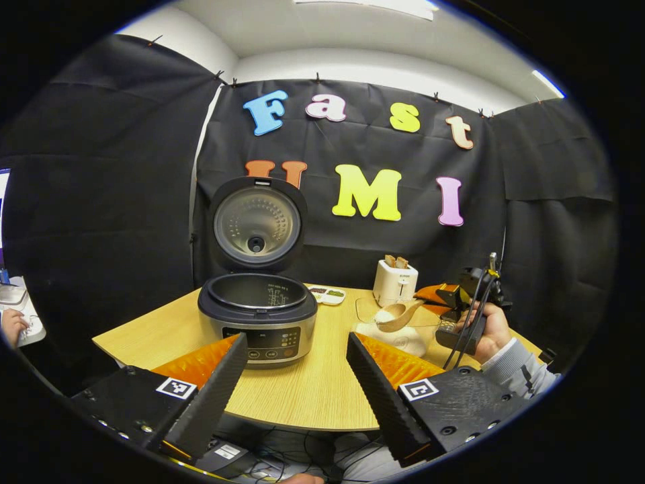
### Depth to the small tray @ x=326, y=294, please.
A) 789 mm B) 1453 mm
A

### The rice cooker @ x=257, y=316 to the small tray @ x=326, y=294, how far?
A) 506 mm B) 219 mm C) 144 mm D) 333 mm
A

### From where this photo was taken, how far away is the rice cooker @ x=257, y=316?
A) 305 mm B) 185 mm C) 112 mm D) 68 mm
A

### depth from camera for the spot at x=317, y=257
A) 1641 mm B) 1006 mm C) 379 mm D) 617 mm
B

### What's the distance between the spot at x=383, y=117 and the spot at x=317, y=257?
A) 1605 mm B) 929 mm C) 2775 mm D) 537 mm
B

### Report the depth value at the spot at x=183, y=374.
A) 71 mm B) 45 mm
A

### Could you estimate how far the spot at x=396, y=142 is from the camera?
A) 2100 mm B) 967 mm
B

